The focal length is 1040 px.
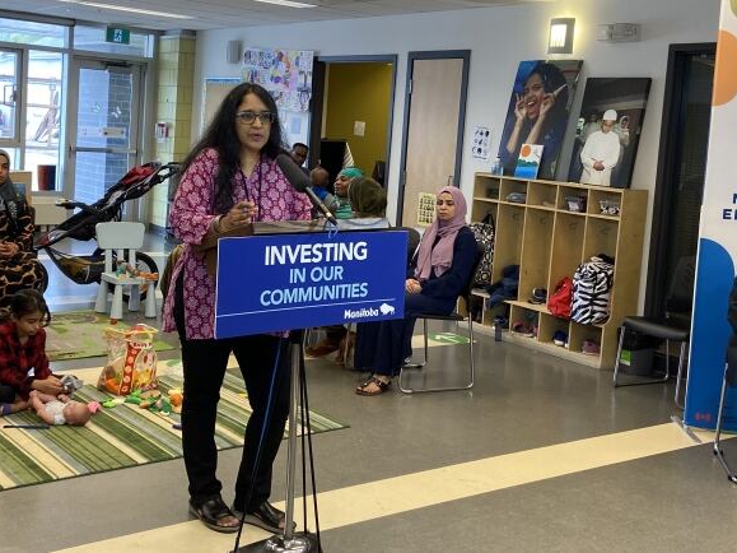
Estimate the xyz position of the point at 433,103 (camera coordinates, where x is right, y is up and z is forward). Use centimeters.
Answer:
(57, 150, 902)

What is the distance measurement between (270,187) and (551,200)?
4490 mm

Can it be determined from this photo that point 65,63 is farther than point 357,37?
Yes

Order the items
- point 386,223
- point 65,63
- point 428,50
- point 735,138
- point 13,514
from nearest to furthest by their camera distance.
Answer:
point 386,223 → point 13,514 → point 735,138 → point 428,50 → point 65,63

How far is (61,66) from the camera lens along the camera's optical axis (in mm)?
12641

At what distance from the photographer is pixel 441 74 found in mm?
8934

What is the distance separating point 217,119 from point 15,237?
3.67 meters

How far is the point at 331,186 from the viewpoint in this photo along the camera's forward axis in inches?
422

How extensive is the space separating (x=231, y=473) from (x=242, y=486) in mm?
654

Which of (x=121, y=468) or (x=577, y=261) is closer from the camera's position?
(x=121, y=468)

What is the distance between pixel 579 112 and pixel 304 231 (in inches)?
194

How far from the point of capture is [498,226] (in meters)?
7.84

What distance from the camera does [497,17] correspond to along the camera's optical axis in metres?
8.32

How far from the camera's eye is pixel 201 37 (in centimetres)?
1265

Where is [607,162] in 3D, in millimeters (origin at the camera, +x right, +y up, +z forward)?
(1651, 786, 7112)

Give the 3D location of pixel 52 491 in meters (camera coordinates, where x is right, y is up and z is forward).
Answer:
(-1.21, -0.82, 4.00)

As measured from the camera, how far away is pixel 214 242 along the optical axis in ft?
10.6

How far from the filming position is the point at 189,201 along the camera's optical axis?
11.0ft

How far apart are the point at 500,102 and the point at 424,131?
1.06m

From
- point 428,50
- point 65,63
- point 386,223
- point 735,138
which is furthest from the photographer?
point 65,63

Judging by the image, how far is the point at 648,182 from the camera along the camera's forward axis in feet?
22.9

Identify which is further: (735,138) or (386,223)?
(735,138)

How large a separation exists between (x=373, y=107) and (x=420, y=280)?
5.99m
